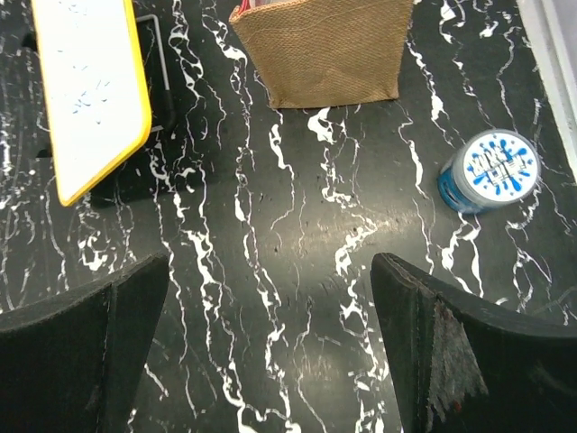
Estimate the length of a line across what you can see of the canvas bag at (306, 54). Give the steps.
Real size ≈ 13.6 cm
Opposite edges: (249, 54), (401, 54)
Size in pixels = 401 − 249 = 152 px
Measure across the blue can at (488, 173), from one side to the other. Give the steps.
Real size ≈ 6.4 cm
Opposite edges: (476, 135), (500, 207)
Size in pixels = √((500 − 476)² + (207 − 135)²) = 76 px
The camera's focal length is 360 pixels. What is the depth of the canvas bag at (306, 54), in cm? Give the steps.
Distance from the camera = focal length × real size ÷ size in pixels = 360 × 13.6 ÷ 152 = 32.2 cm
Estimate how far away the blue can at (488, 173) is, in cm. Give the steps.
Distance from the camera = focal length × real size ÷ size in pixels = 360 × 6.4 ÷ 76 = 30.3 cm
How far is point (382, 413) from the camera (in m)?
0.349
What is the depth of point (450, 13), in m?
0.387
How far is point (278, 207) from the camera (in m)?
0.389
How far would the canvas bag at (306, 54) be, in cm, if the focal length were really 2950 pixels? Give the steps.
Distance from the camera = focal length × real size ÷ size in pixels = 2950 × 13.6 ÷ 152 = 263.9 cm
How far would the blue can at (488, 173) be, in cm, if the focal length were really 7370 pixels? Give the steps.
Distance from the camera = focal length × real size ÷ size in pixels = 7370 × 6.4 ÷ 76 = 620.6 cm
